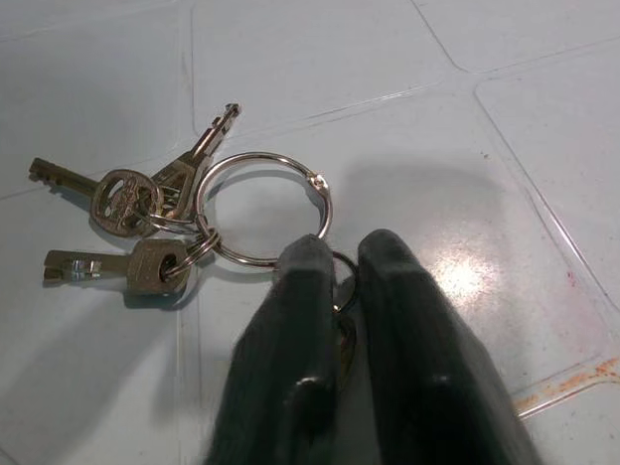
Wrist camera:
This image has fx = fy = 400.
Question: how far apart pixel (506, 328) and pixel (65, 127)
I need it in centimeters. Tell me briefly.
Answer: The estimated distance from pixel (65, 127) to pixel (506, 328) is 15.0 centimeters.

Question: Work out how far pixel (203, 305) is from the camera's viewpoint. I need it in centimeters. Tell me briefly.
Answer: Pixel (203, 305) is at a depth of 10.5 centimeters.

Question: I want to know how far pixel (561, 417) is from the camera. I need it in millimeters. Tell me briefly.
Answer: Pixel (561, 417) appears at a camera distance of 86 millimeters.

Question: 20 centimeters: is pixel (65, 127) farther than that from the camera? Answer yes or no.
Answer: No

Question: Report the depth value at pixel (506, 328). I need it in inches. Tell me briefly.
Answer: The distance between the lens and pixel (506, 328) is 3.8 inches.

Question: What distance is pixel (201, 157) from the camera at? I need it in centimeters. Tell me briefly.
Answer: Seen from the camera, pixel (201, 157) lies at a depth of 12.8 centimeters.

